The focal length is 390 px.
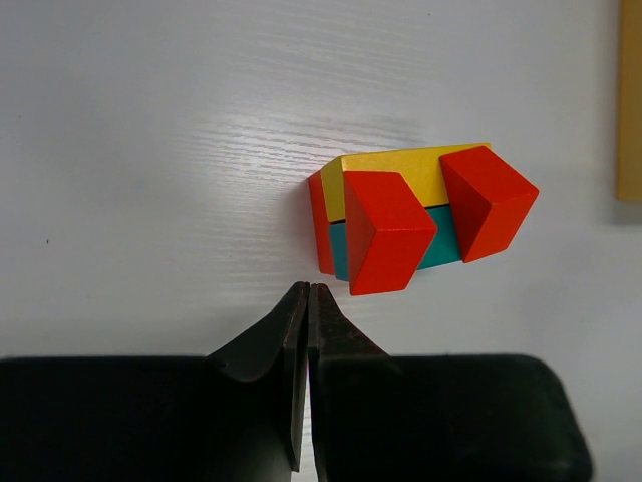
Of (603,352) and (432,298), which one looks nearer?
(432,298)

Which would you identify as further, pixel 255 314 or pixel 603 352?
pixel 603 352

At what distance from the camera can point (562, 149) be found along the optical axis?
257mm

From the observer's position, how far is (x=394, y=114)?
0.704ft

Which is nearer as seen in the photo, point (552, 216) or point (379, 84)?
point (379, 84)

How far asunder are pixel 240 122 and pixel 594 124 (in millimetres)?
242

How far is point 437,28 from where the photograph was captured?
8.86 inches

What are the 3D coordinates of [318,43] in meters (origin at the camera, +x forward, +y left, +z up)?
(0.200, 0.003, 0.104)

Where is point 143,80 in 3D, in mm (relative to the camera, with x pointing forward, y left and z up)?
(172, 79, 73)

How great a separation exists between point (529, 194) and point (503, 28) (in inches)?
5.84

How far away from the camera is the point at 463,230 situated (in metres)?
0.17

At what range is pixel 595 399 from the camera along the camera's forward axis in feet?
0.87

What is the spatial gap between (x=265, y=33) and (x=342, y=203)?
100 millimetres

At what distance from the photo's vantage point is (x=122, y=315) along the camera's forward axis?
16.8 cm

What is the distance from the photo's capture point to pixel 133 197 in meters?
0.17

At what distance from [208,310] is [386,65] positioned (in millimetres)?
159

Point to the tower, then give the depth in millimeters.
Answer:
(416, 221), 138 millimeters

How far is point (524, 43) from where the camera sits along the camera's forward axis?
0.25 metres
